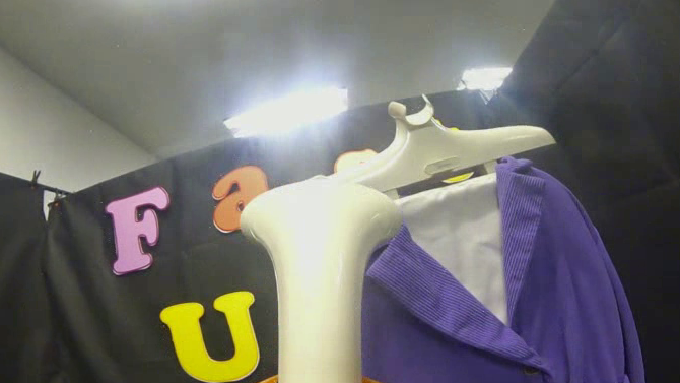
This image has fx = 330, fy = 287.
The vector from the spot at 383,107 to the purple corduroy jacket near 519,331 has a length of 115 cm.
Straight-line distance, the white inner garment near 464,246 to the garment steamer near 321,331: 29 cm.
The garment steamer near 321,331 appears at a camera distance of 11 cm.
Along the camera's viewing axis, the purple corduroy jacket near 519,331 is 29 cm out.
